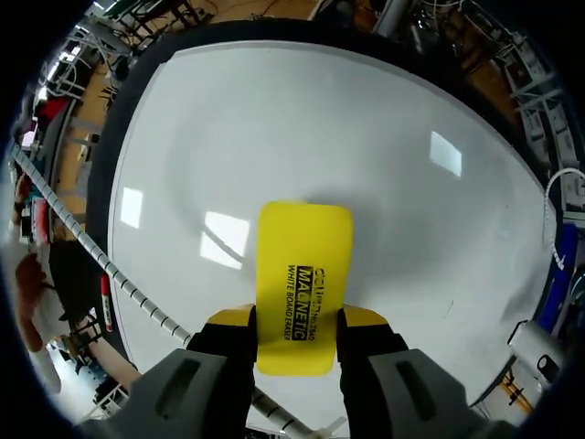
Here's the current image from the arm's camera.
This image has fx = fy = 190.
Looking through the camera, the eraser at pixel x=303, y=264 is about 9.3 centimeters away.
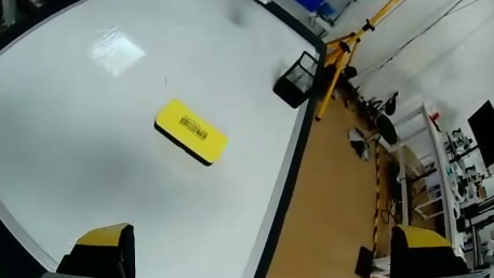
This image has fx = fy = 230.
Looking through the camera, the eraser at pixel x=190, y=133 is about 31.5 centimeters away.
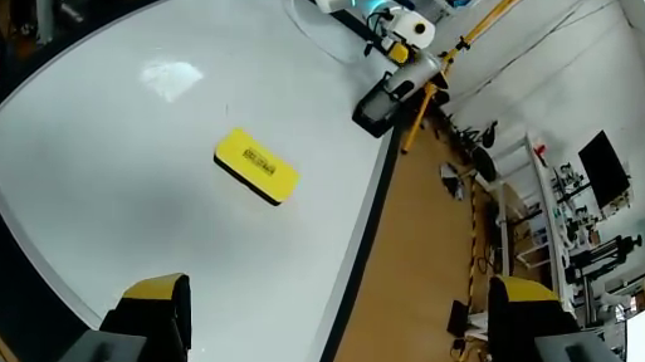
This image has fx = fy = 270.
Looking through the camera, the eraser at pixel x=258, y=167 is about 31.8 centimeters away.
